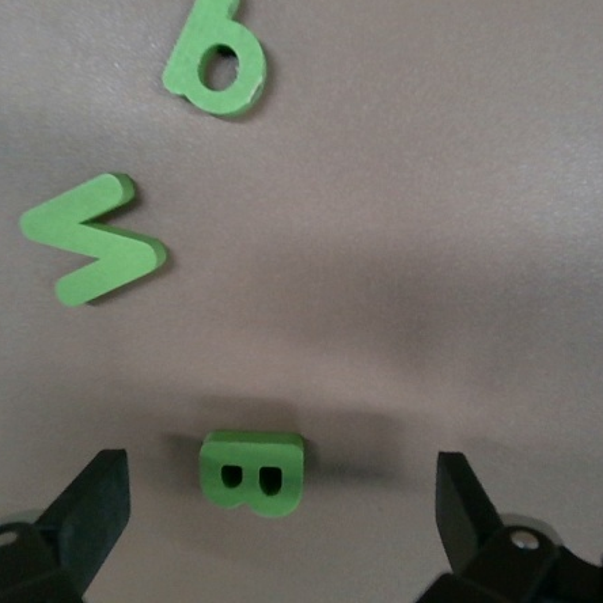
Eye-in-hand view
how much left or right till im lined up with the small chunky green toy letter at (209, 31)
left: 0.7 inches
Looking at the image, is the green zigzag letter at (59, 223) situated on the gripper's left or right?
left
